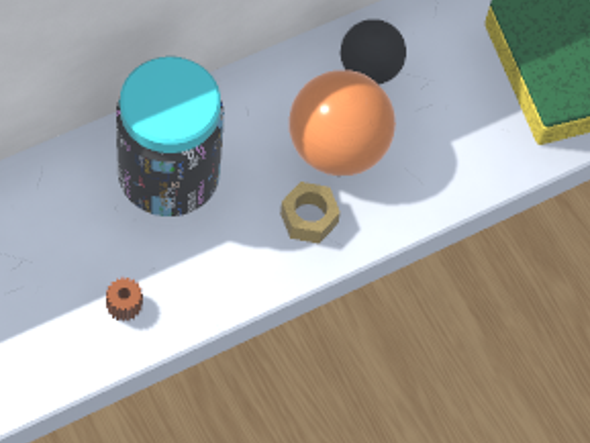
How far is the gear at (123, 299) from me, looking through this camera? Use centimeters. Answer: roughly 111.4 centimetres
Work out how far the nut at (307, 227) is from the camera's viewpoint. Use centimeters. Answer: roughly 112.6 centimetres
What's the range from the camera to point (131, 103)? Use centimeters. Answer: roughly 106.2 centimetres
i need the depth for point (41, 35)
Use centimeters. Answer: roughly 104.7 centimetres
How far is it from point (131, 103) over to the gear at (123, 299)? Use centimeters. Answer: roughly 12.8 centimetres
